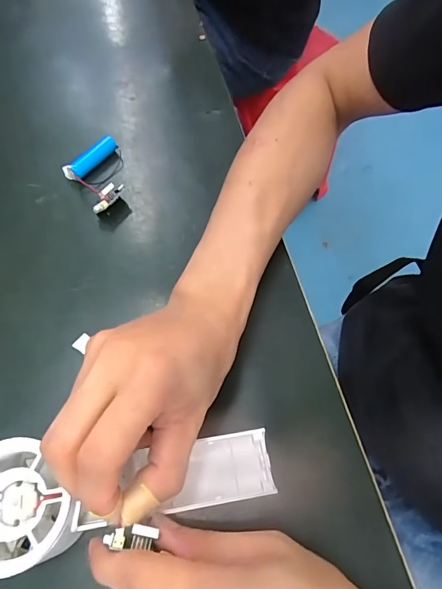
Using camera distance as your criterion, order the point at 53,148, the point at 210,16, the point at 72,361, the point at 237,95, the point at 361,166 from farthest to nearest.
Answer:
the point at 237,95 → the point at 210,16 → the point at 361,166 → the point at 53,148 → the point at 72,361

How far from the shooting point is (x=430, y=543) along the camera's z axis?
1.219ft

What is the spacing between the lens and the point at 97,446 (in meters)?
0.161

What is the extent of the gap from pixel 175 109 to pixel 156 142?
4.5cm

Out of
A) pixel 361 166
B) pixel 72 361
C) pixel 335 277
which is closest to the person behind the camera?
pixel 72 361

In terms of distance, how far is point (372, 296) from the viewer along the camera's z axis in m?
0.457

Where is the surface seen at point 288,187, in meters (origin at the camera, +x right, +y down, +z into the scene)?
(0.051, -0.080, 0.294)

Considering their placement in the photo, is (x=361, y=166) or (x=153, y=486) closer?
(x=153, y=486)

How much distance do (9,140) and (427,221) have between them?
1.659 ft

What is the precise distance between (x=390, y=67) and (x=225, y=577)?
30.8 cm

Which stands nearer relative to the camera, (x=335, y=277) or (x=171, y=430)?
(x=171, y=430)

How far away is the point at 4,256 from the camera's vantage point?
0.307 m

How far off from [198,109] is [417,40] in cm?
21.0

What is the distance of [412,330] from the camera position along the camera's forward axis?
379 millimetres

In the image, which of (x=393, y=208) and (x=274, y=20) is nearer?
(x=393, y=208)

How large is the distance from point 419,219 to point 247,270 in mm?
374

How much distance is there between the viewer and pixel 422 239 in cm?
53.7

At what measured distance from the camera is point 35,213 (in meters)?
0.333

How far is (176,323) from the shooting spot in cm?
20.7

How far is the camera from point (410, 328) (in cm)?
38.4

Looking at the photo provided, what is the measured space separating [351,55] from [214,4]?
0.615 metres

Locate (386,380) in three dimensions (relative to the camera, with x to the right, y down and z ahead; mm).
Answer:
(168, 87, 396)

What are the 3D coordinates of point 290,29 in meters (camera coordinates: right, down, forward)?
(0.146, -0.552, 0.812)
